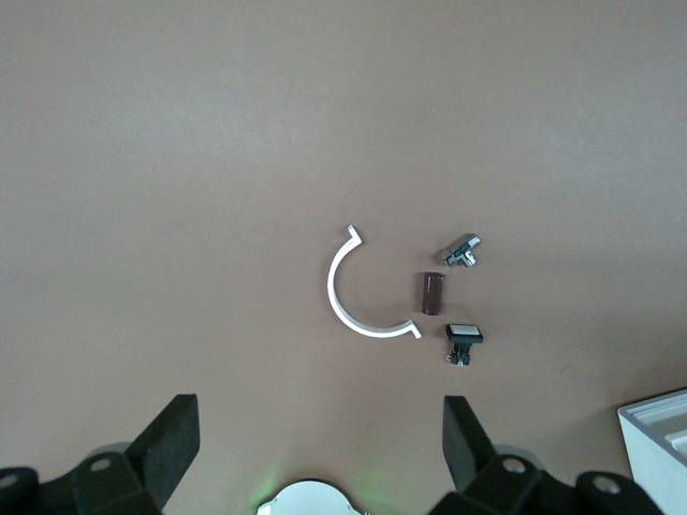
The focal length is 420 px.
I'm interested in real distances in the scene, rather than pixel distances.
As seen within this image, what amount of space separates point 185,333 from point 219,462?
0.792ft

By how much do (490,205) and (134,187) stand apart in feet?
1.755

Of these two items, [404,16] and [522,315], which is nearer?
[404,16]

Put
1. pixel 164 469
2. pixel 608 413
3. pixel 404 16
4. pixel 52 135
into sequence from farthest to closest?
pixel 608 413 → pixel 52 135 → pixel 404 16 → pixel 164 469

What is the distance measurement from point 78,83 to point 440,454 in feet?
2.654

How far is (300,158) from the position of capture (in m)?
0.612

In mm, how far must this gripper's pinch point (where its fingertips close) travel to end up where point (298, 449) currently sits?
604

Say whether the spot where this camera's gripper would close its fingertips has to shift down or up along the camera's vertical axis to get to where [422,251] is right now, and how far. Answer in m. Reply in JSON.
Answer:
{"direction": "up", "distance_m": 0.078}

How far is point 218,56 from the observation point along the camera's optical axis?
0.588 meters

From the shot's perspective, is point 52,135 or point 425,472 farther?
point 425,472

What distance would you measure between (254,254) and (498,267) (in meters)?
0.374

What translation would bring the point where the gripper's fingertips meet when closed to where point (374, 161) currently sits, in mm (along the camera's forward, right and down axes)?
(445, 50, -210)

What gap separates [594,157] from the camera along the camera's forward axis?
599 mm

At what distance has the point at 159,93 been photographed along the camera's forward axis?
60.0 cm

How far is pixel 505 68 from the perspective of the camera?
1.901ft

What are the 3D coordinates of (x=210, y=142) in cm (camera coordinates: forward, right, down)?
(61.1, -20.0, -17.7)

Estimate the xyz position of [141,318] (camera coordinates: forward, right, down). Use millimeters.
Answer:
(668, -332, 90)

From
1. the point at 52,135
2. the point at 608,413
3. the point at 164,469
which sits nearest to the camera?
the point at 164,469

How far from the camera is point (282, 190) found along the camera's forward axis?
62.2 cm

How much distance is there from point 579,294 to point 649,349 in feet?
0.492

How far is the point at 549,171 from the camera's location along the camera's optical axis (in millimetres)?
604

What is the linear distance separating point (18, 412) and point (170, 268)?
38.2 cm

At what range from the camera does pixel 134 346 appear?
26.68 inches

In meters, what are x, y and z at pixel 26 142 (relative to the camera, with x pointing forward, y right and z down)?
(0.618, -0.481, -0.180)

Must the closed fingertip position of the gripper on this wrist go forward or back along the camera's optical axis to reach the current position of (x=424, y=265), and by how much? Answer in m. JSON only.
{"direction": "forward", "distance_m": 0.473}

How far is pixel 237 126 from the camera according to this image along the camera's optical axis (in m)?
0.606

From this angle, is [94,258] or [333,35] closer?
[333,35]
